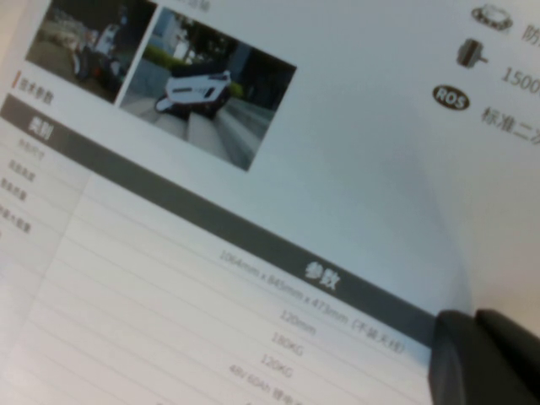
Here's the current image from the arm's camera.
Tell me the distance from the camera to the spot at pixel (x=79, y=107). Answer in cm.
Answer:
14.8 centimeters
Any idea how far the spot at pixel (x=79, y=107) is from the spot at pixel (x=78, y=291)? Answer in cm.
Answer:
5.3 centimeters
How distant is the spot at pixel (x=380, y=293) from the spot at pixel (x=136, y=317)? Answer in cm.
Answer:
6.7 centimeters
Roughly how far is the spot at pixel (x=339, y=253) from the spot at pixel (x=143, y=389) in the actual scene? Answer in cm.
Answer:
6.6 centimeters
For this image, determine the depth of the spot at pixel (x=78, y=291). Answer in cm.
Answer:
14.6 centimeters
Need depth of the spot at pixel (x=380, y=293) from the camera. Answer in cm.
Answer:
13.1 centimeters
